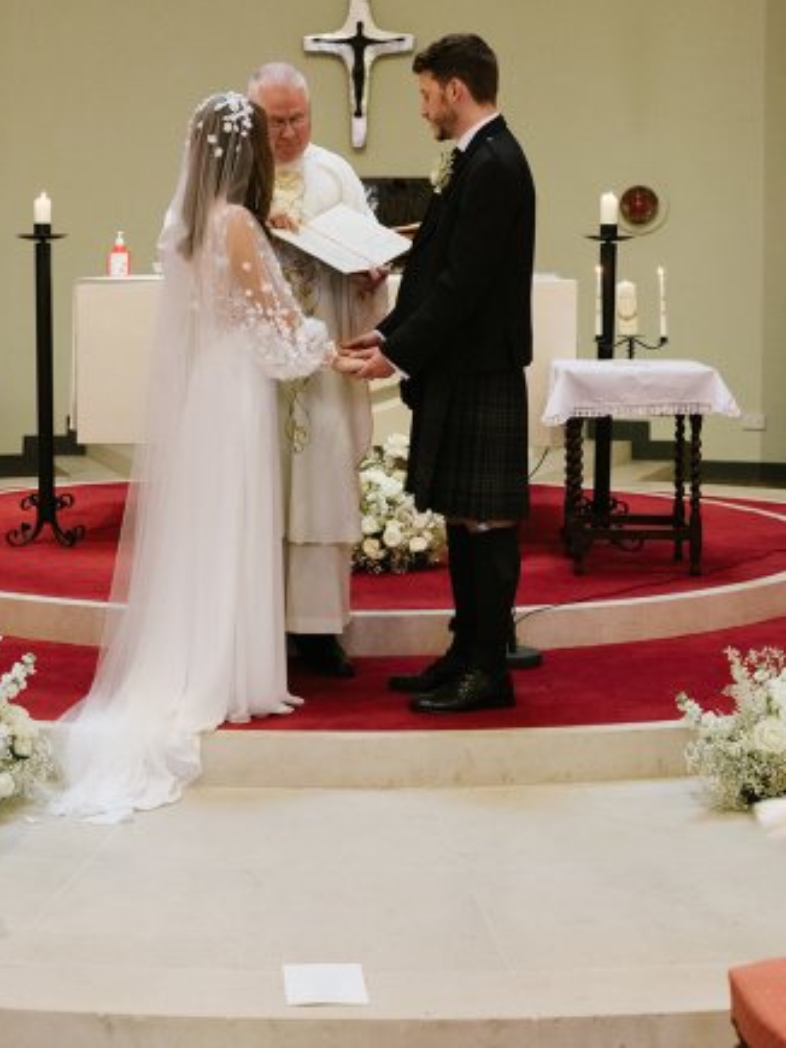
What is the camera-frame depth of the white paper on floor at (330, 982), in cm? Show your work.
Opposite edges: (282, 984), (366, 983)
Actual span across the view: about 16.4 cm
Span in the image = sqrt((366 - 282)^2 + (984 - 983)^2) = 84 px
Focal length: about 1880 px
Depth = focal length * actual span / span in the image = 1880 * 16.4 / 84 = 367.0 cm
